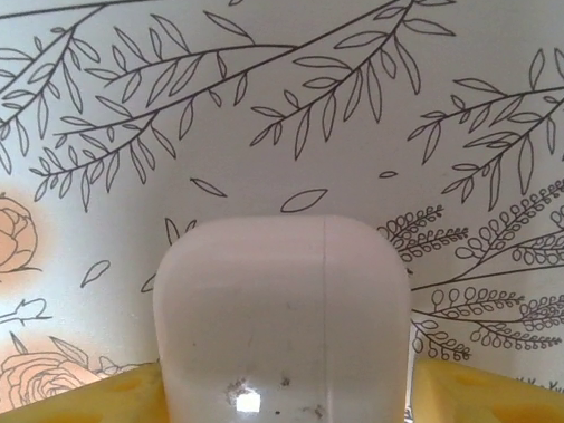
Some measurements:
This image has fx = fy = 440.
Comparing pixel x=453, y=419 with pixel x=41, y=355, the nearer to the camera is pixel x=453, y=419.
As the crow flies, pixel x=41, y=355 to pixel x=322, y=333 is sixty-eight millimetres.
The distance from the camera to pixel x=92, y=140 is eighty-three millimetres.
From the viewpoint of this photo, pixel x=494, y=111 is seventy-six millimetres away.
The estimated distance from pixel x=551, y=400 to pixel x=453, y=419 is sixteen millimetres.
